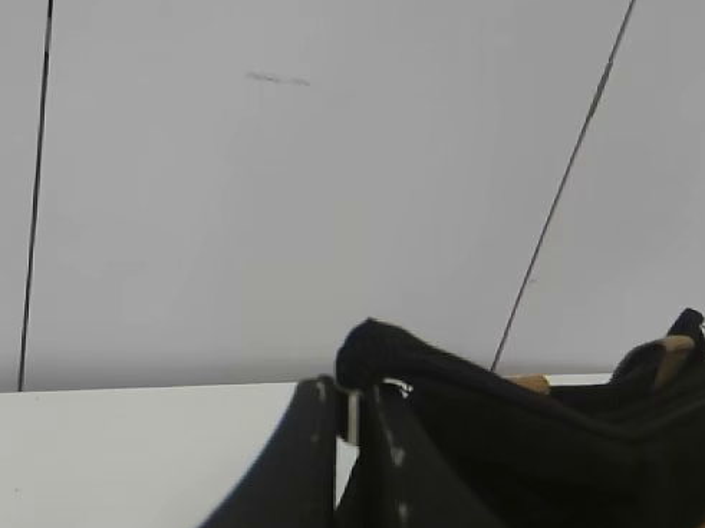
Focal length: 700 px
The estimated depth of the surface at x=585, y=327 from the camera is 65 centimeters.
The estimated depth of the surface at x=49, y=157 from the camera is 40 centimeters.
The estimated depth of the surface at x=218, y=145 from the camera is 43 centimeters.
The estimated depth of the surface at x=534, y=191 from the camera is 55 centimeters.
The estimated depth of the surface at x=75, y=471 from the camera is 40 centimeters.
